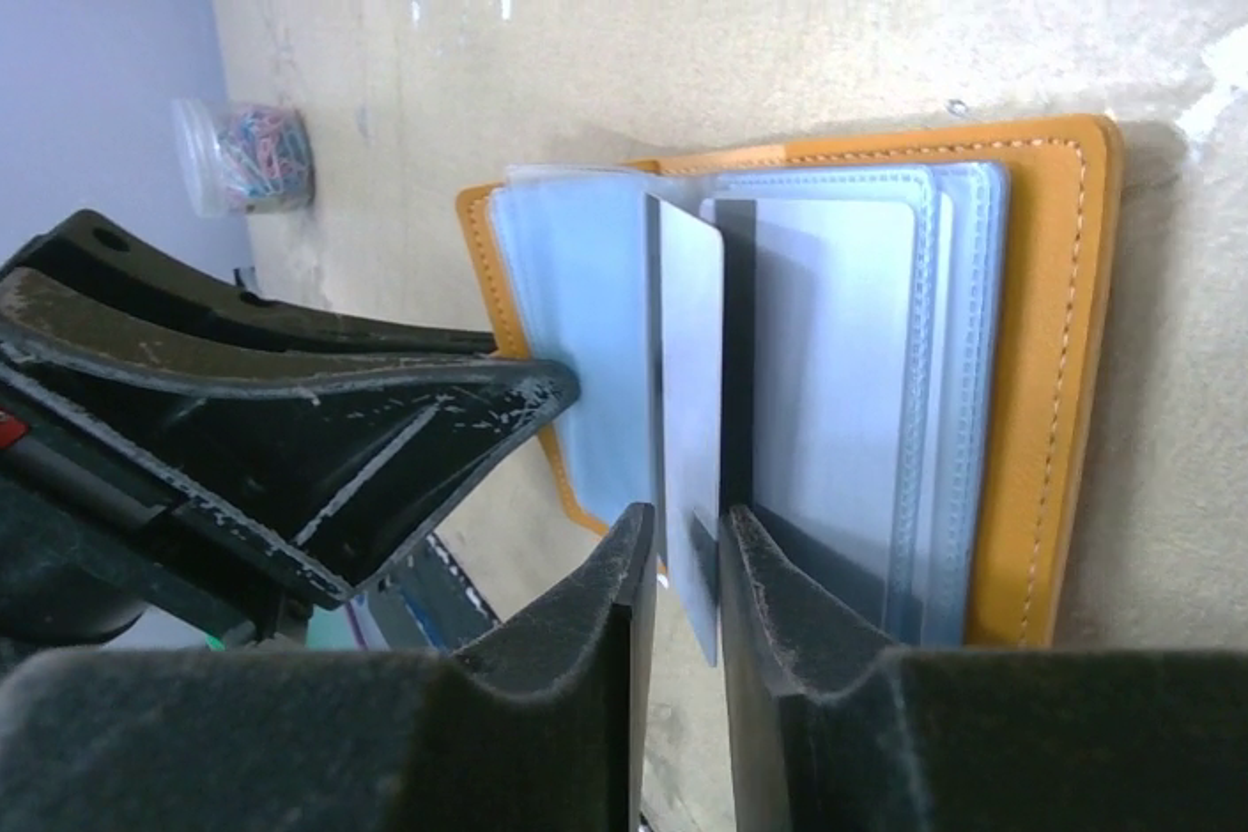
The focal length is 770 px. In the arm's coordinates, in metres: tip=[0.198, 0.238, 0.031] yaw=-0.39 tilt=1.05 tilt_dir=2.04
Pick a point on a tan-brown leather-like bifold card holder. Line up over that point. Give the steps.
Tan-brown leather-like bifold card holder: at (1057, 154)
Going straight down, the gripper lands at: (778, 489)
Gap right in the image ≈ 0.059 m
Gap up in the image ≈ 0.064 m
Image right, in the arm's axes = (cos(yaw), sin(yaw)) = (cos(-0.39), sin(-0.39)) = (0.925, -0.380)
Image up, in the arm's axes = (-sin(yaw), cos(yaw)) = (0.380, 0.925)
Move = gap right * image right + gap up * image up = 0.059 * (0.925, -0.380) + 0.064 * (0.380, 0.925) = (0.079, 0.037) m
Target = tip + move = (0.198, 0.238) + (0.079, 0.037) = (0.277, 0.275) m
Length of the move = sqrt(0.079^2 + 0.037^2) = 0.087 m
Lined up before moving (within 0.02 m)? 0.087 >= 0.02, so no
